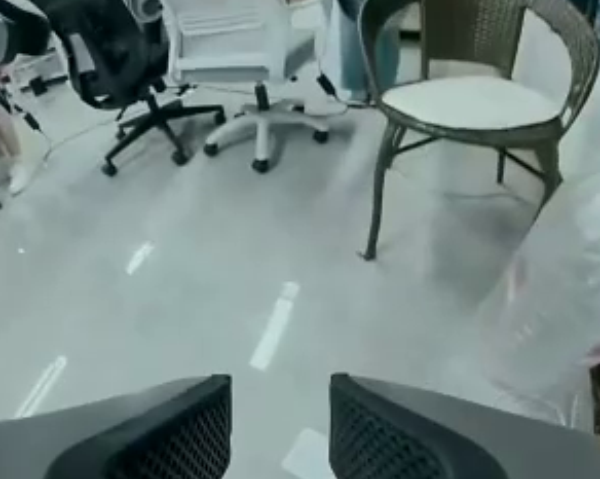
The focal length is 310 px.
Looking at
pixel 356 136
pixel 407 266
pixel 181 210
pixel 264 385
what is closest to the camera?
pixel 264 385

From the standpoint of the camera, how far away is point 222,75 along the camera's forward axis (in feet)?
3.061

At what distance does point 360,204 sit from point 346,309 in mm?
384

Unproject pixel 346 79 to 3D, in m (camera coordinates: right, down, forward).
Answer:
(0.231, -0.788, 1.413)

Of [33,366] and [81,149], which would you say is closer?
[33,366]

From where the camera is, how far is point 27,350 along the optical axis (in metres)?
0.724

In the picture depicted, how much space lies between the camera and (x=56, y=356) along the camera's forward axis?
711mm

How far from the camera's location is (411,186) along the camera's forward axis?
40.29 inches

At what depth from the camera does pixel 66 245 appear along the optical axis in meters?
1.019

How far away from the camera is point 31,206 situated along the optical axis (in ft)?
4.107

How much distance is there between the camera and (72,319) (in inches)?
31.27

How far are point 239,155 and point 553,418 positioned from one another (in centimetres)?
132.6

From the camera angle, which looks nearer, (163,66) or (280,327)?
(280,327)

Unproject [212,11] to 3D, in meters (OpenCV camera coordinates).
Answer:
(-0.277, -0.730, 0.832)

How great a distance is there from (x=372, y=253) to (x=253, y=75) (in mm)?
659

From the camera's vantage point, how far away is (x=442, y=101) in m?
0.584

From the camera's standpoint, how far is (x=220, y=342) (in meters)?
0.722

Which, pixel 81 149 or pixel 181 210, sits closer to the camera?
pixel 181 210

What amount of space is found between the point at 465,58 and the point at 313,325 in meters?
0.812

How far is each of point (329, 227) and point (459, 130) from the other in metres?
0.505

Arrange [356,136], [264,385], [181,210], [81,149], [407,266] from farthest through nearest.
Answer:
[81,149] > [356,136] > [181,210] > [407,266] > [264,385]

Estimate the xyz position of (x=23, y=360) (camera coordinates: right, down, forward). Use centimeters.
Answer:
(-80.7, 36.7, 70.0)

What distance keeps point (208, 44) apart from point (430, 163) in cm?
89.9
